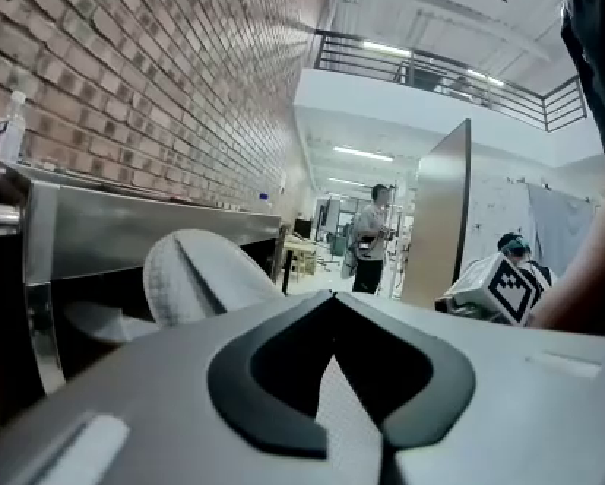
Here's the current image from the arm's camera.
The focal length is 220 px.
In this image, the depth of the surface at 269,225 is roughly 71 cm.
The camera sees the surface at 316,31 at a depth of 242 cm.
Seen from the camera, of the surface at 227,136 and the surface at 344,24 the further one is the surface at 344,24.
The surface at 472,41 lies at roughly 259 cm from the camera.
